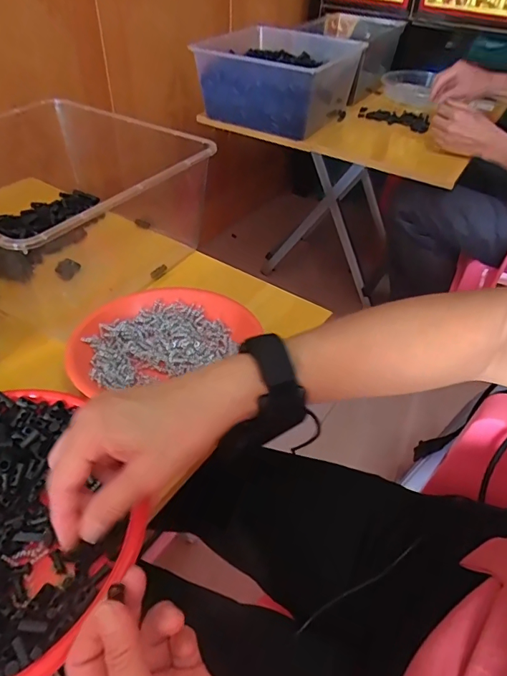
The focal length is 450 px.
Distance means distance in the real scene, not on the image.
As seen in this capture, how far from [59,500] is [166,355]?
0.215 metres

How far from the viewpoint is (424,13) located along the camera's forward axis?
1.305m

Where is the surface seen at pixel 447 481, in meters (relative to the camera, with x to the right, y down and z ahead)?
(0.219, 0.161, 0.509)

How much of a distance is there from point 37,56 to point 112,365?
0.760 metres

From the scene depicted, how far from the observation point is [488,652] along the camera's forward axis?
0.282 meters

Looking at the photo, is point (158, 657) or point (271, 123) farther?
point (271, 123)

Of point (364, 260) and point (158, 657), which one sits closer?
point (158, 657)

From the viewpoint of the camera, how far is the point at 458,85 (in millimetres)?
1015

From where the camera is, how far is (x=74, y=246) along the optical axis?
634 mm

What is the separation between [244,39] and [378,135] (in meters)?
0.387

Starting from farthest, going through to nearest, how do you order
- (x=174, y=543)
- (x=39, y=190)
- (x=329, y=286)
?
(x=329, y=286) → (x=39, y=190) → (x=174, y=543)

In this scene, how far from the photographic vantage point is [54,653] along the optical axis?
273mm

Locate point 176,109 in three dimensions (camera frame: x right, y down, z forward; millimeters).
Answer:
(-207, -613, 1216)

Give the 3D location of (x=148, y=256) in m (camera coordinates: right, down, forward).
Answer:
(-0.150, -0.116, 0.649)

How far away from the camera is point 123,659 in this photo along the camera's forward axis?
0.235 meters

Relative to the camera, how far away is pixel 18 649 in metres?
0.280

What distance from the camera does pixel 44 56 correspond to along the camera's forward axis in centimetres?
87.7

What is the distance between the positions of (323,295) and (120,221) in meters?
1.002

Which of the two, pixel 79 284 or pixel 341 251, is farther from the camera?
pixel 341 251

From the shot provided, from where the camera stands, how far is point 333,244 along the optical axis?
4.550ft

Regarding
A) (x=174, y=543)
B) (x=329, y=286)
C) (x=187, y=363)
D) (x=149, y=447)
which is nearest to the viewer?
(x=149, y=447)

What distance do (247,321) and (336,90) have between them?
32.22 inches

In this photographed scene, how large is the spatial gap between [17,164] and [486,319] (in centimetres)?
90.7
